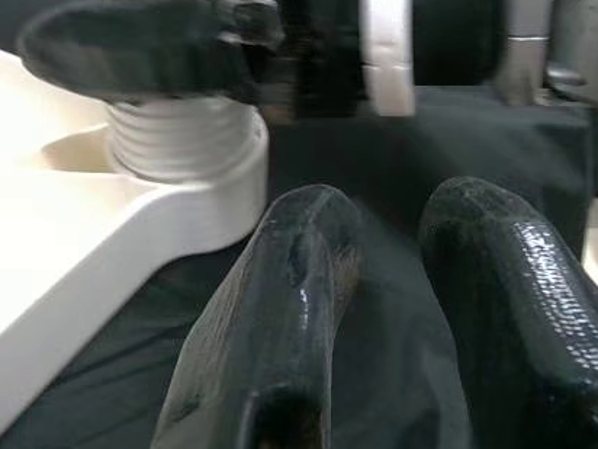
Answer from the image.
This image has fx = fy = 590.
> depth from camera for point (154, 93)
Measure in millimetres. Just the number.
149
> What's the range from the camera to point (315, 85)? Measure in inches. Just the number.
6.2
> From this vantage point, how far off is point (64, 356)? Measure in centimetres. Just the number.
17.5
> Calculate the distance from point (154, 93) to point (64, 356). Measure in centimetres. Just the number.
8.1
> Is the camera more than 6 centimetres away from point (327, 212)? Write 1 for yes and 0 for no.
1
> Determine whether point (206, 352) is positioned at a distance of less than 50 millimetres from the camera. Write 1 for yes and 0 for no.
0
